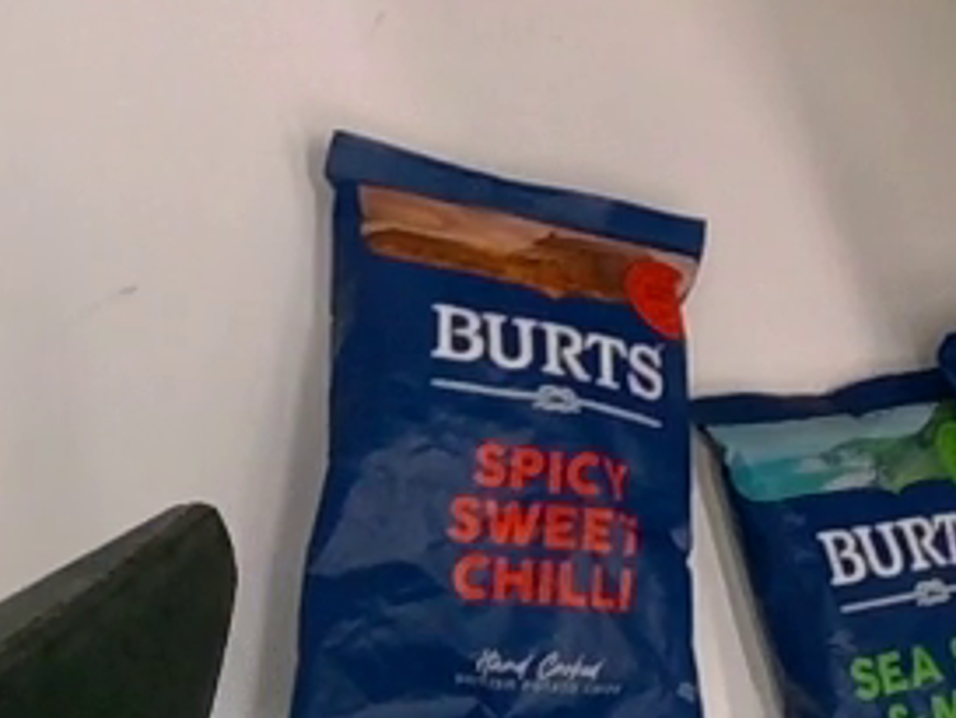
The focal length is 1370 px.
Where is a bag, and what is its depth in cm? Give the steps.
Location: (499, 548)
Edge pixels: (331, 457), (687, 486)
Size in the image = √((687 - 331)² + (486 - 457)²) = 357 px
True size ≈ 11.3 cm
Depth = focal length × true size / size in the image = 1370 × 11.3 / 357 = 43.4 cm
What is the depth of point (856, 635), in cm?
43.9
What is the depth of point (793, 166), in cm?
53.4
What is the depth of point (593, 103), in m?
0.499
